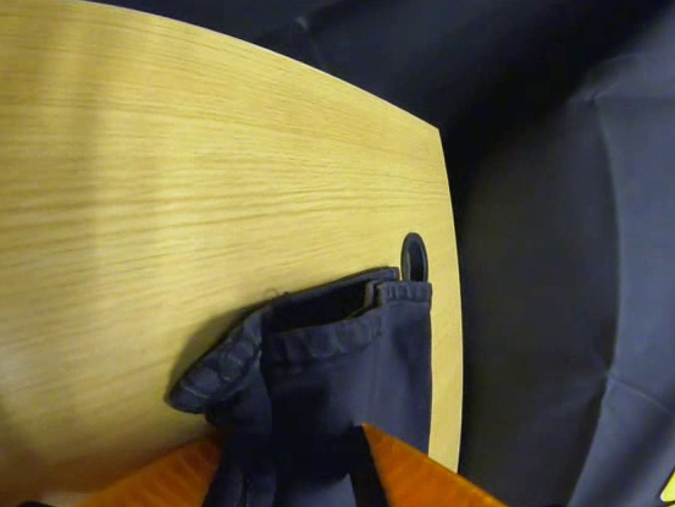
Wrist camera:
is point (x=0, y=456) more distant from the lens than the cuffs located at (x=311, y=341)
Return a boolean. false
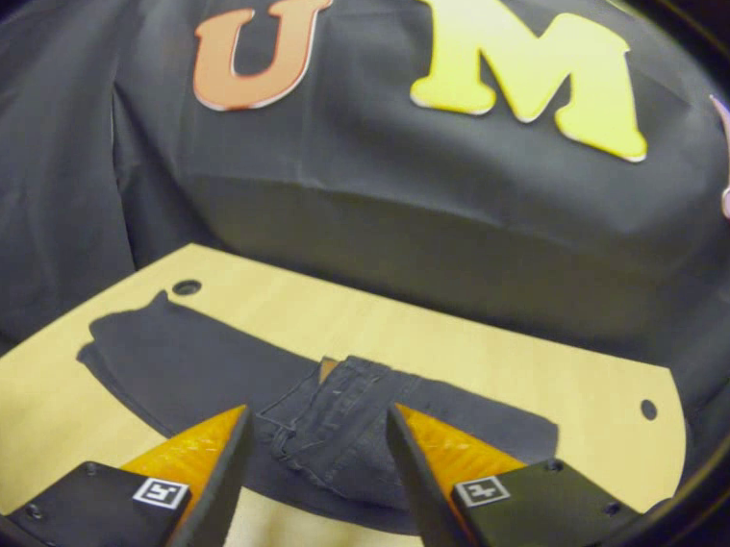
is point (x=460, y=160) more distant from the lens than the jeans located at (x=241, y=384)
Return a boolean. true
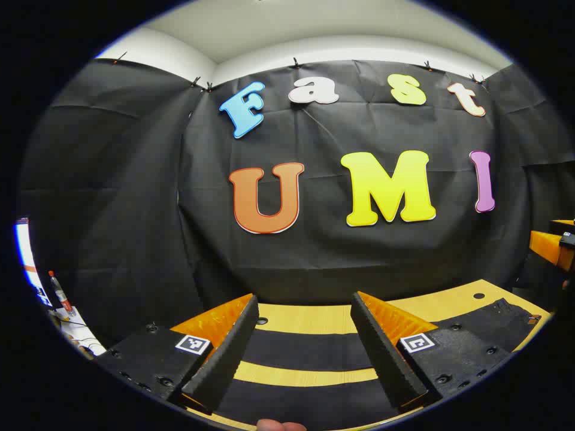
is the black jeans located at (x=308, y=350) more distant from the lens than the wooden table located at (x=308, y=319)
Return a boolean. false
